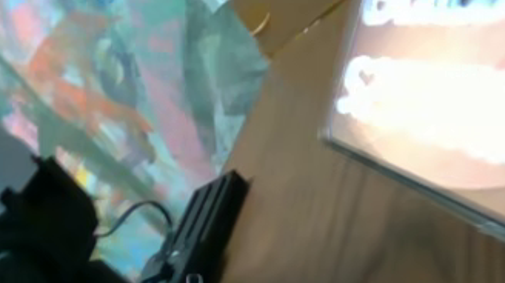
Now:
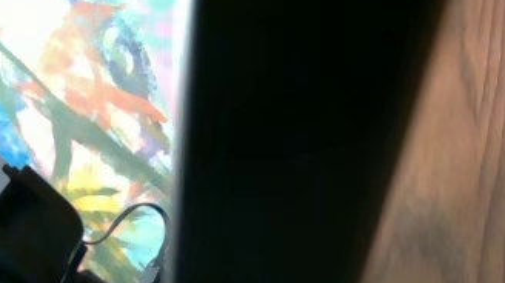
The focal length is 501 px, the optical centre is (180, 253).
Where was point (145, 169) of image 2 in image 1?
[128, 178]
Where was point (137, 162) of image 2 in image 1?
[121, 170]
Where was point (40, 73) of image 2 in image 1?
[30, 78]
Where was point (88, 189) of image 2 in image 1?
hidden
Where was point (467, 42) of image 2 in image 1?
hidden
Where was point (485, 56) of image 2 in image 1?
hidden
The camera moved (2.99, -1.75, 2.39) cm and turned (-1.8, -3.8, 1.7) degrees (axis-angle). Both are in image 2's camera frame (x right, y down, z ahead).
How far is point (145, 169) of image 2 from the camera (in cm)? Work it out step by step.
Match in image 1: (128, 178)
Lens distortion: small
Without the rotation = (128, 178) rotated by (1.8, 3.8, -1.7) degrees = (159, 163)
Shift in x = 159 - 145 = 14 px
Pixels from centre = 159 - 180 = -21 px
Depth = (focal length · move right - pixels from centre · move ahead) / shift = (501 · 2.99 - (-21) · 2.39) / 14 = (1497.99 - (-50.19)) / 14 = 1548.18 / 14 = 110.6 cm
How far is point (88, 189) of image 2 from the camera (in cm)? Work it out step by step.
Match in image 1: hidden, so can't triangulate
Depth ≈ 123.7 cm
